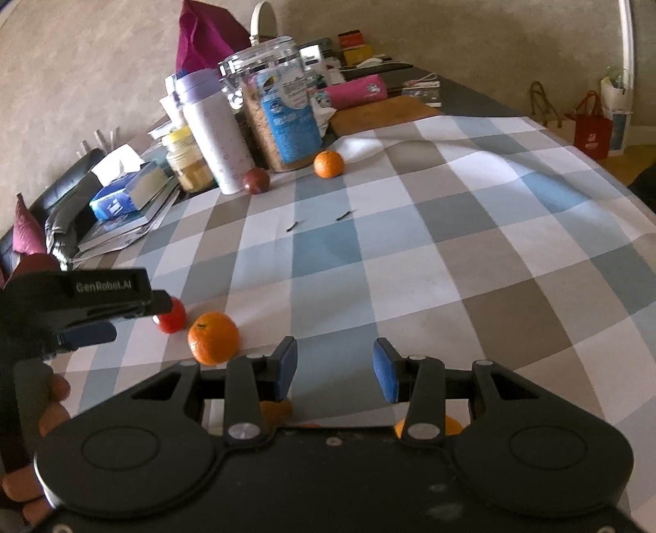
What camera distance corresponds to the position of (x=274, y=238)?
32.4 cm

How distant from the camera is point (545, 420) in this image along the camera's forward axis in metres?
0.05

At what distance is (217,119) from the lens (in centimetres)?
36.2

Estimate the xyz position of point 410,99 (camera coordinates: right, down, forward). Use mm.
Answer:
(140, -319, 503)

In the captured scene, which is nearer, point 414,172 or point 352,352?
point 352,352

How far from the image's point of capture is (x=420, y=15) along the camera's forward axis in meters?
1.07

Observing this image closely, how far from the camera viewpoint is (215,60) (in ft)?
2.17

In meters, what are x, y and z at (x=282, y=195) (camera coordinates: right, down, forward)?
(-0.070, -0.096, 0.389)

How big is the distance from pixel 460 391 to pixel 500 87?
1846mm

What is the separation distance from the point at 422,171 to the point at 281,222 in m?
0.18

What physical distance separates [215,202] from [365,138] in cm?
24.4

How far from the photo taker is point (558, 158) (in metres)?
0.30

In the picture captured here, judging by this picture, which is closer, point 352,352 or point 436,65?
point 352,352

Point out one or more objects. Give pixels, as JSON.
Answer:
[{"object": "tomato", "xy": [172, 317]}]

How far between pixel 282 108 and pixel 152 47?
4.709 feet

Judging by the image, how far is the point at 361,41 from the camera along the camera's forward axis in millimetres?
1117

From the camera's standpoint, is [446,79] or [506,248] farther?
[446,79]

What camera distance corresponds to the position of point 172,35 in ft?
3.35
